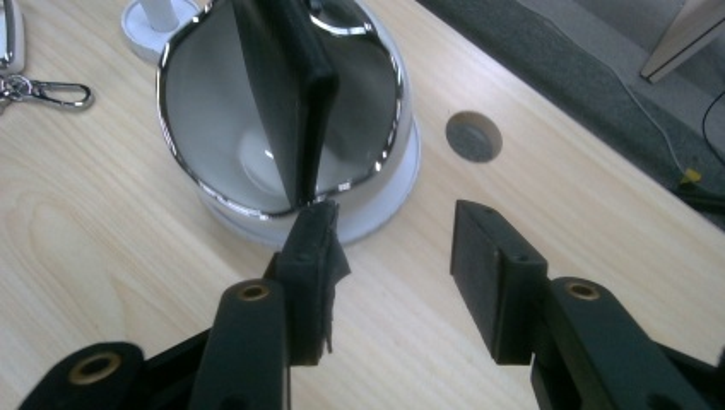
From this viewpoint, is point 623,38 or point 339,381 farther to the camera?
point 623,38

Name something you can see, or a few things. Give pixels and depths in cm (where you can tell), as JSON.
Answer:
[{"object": "round grey grommet", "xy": [472, 134], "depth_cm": 31.8}, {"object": "flat black case", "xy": [288, 76]}, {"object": "chrome-rimmed bowl", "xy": [204, 111], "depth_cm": 21.6}]

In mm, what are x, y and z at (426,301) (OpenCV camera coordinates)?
(42, 60, 235)

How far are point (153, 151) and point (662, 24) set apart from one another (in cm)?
192.1

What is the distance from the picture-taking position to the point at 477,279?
0.284 feet

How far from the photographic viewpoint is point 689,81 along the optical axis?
4.458 feet

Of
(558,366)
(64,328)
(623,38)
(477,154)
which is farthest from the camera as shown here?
(623,38)

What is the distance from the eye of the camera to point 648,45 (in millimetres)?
1401

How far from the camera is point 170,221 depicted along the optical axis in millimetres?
235

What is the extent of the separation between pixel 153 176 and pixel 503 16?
1.440 meters

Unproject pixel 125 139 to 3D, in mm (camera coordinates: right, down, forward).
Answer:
(-161, -46, 252)

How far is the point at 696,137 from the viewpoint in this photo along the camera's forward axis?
1.263 m

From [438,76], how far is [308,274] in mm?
281

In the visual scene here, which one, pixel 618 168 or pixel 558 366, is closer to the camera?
pixel 558 366

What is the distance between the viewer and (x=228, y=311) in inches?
2.49

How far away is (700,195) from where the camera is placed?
112.2 centimetres

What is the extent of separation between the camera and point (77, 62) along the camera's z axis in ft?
0.886

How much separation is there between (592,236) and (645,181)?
8.1cm
